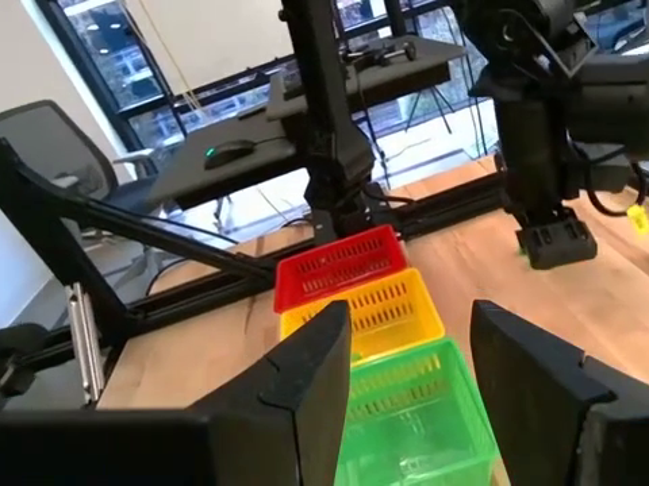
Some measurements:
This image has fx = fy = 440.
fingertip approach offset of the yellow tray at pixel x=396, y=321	0.324 meters
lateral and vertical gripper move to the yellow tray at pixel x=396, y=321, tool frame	0.012 meters to the right / 0.195 meters down
